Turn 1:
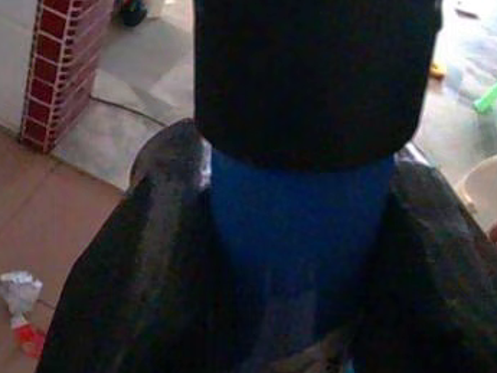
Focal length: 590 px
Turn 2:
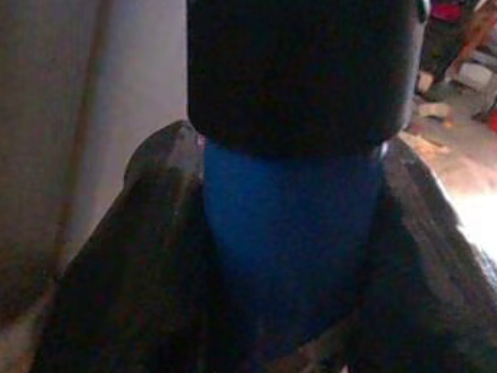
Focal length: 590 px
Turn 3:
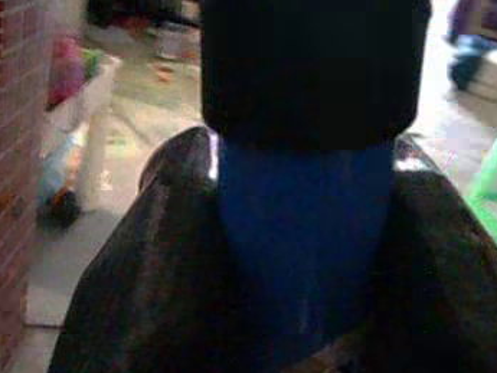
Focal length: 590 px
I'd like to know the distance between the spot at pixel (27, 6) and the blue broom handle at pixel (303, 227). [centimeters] Roughly 72.1 cm.
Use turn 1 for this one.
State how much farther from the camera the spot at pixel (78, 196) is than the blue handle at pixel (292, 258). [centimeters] Roughly 98.0 cm farther from the camera.
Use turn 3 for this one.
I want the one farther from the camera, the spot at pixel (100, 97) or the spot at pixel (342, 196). The spot at pixel (100, 97) is farther.
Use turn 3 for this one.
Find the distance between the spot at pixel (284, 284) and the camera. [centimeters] The camera is 6.8 cm from the spot at pixel (284, 284).
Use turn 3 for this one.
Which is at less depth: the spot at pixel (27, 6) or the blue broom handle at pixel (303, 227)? That's the blue broom handle at pixel (303, 227).
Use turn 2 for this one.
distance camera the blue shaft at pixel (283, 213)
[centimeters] The depth is 6.4 cm.
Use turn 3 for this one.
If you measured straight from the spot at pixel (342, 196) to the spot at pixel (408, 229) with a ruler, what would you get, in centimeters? They're about 1.1 cm apart.
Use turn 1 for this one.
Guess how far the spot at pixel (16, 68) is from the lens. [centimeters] I'd say 99.2 cm.
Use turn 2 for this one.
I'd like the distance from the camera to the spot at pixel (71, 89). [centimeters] It's 85.3 cm away.
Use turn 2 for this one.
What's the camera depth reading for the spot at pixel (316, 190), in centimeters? It's about 6.3 cm away.
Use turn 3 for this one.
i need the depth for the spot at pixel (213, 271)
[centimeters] Maybe 6.3 cm.
